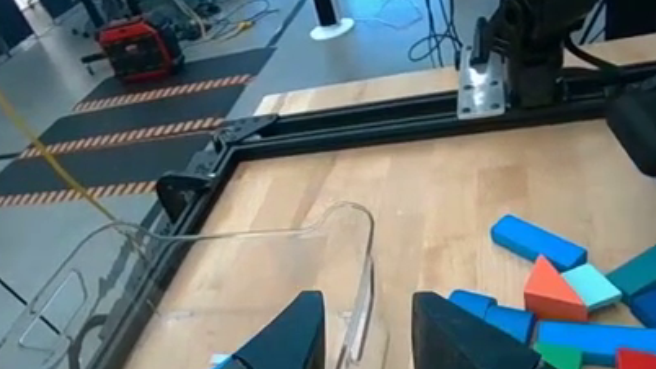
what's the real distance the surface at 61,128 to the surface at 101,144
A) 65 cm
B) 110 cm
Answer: A
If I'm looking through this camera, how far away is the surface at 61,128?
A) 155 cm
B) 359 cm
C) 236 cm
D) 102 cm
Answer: B
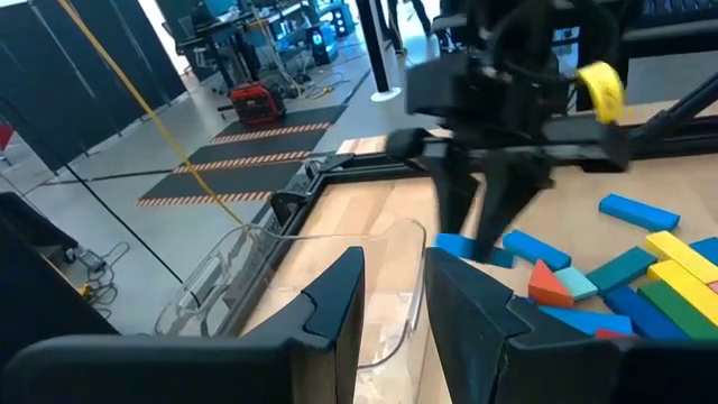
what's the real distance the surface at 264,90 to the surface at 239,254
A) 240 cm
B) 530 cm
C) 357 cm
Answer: C
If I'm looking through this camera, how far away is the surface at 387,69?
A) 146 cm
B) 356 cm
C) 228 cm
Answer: B
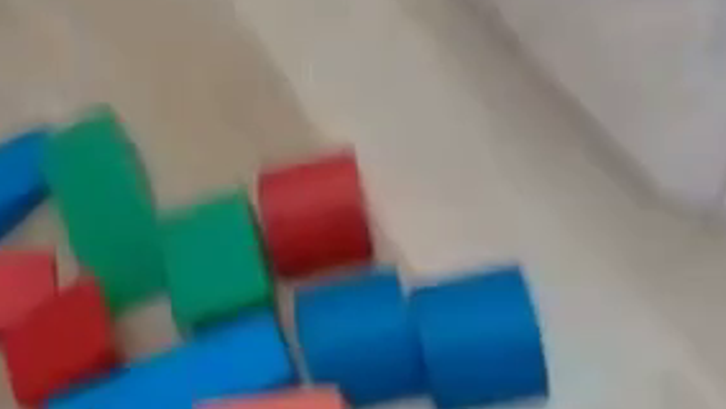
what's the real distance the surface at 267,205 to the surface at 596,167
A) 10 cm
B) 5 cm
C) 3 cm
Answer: A
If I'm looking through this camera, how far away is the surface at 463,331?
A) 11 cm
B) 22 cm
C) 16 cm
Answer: B
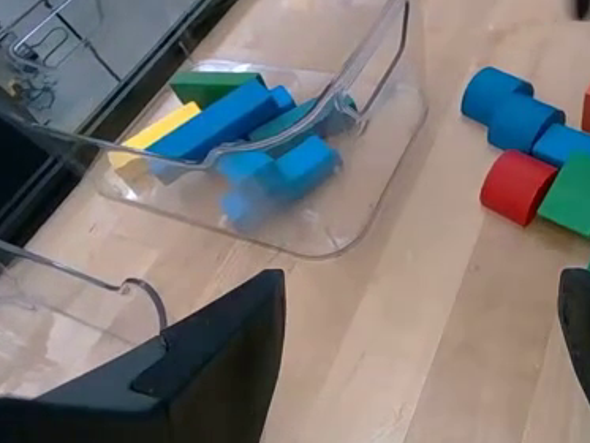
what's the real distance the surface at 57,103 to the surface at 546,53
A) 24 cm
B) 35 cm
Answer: B
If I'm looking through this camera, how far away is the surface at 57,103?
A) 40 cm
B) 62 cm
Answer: A
